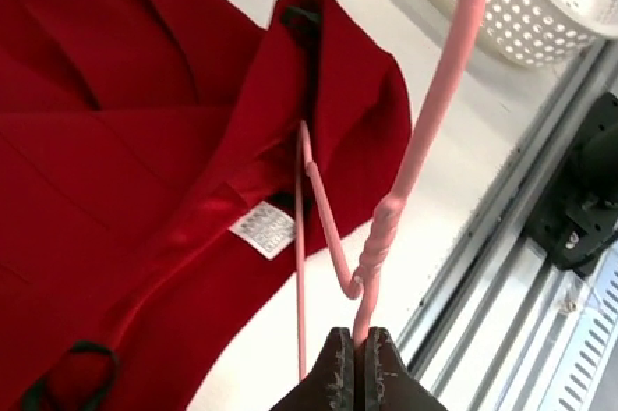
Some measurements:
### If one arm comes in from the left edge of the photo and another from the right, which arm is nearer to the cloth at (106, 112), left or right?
left

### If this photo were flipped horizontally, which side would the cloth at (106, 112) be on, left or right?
right

